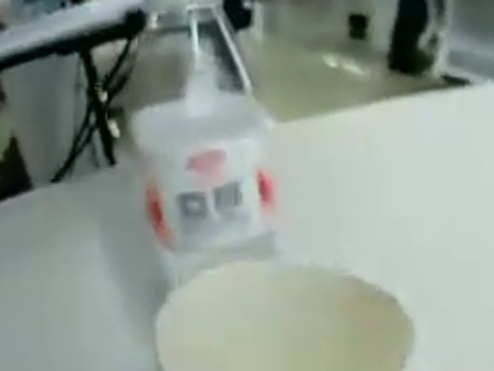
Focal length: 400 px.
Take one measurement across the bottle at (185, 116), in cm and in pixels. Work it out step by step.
Real span: about 5.1 cm
Endpoints: (129, 129), (256, 100)
Apparent span = sqrt((256 - 129)^2 + (129 - 100)^2) = 130 px
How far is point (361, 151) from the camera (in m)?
0.375
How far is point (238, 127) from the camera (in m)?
0.145
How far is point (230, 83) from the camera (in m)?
0.142
